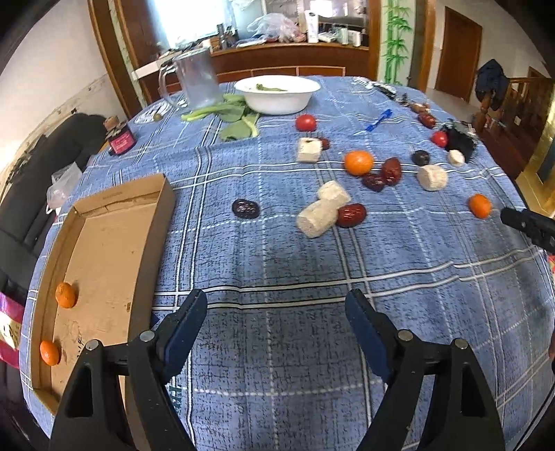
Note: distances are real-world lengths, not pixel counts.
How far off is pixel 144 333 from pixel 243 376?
96 mm

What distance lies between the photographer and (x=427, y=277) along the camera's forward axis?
158 mm

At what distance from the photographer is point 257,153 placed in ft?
0.901

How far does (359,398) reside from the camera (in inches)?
4.42

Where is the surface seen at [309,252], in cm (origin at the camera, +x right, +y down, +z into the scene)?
(2.9, 1.7, 18.6)

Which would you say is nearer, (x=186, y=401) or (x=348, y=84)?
(x=186, y=401)

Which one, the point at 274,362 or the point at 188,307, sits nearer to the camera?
the point at 188,307

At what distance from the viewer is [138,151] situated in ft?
1.097

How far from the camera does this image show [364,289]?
0.162m

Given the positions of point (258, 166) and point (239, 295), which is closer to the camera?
point (239, 295)

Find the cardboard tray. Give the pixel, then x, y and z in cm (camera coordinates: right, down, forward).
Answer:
[153, 222], at (-11.7, -1.0, 17.8)

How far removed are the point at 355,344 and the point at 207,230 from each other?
0.567ft

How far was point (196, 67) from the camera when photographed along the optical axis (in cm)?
29.9

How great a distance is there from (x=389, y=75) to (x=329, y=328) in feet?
3.811

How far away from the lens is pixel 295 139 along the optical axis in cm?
27.5

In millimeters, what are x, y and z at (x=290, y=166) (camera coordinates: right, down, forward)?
(17, -83, 254)

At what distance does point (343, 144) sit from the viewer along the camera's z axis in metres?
0.275

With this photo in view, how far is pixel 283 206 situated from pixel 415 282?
0.148m
